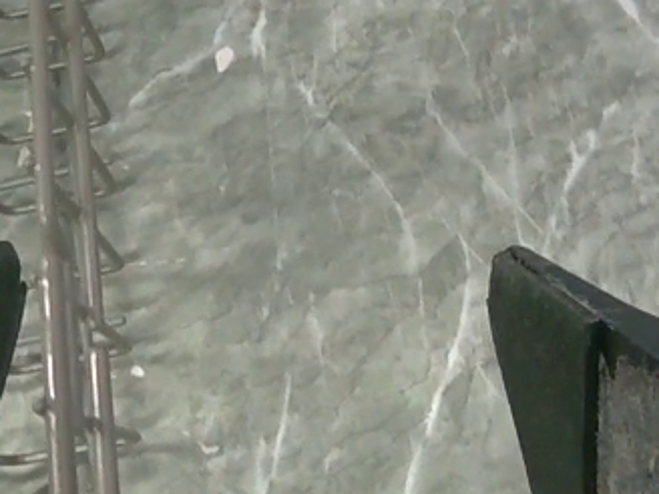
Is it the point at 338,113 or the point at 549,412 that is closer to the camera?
the point at 549,412

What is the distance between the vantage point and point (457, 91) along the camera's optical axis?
0.988ft

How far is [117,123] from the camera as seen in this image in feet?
0.981

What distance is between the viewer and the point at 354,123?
0.298 m

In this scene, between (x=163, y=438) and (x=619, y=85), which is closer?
(x=163, y=438)

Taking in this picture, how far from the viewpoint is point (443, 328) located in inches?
10.83

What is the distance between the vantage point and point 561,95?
0.984 feet

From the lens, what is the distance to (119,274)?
0.282 meters

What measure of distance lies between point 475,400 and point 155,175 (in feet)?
0.454

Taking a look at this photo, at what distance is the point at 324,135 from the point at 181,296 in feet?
0.261

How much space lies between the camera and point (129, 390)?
27.0 cm

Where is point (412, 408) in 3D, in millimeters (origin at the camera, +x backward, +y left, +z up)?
(-268, -27, -52)

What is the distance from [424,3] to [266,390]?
16.3 centimetres

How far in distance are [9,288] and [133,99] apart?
178 millimetres

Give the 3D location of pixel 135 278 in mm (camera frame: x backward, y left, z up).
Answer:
(-281, 69, -11)

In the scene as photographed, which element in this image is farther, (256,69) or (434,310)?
(256,69)

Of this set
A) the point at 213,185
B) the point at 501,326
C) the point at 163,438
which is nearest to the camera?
the point at 501,326

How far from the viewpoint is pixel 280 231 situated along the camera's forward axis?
0.285 metres

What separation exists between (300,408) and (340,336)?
0.090 ft

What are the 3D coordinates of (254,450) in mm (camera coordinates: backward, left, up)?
(-264, 25, -66)

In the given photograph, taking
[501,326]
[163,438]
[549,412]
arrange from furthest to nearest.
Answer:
1. [163,438]
2. [501,326]
3. [549,412]

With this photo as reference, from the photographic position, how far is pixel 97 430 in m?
0.260

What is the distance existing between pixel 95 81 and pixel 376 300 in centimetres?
14.0
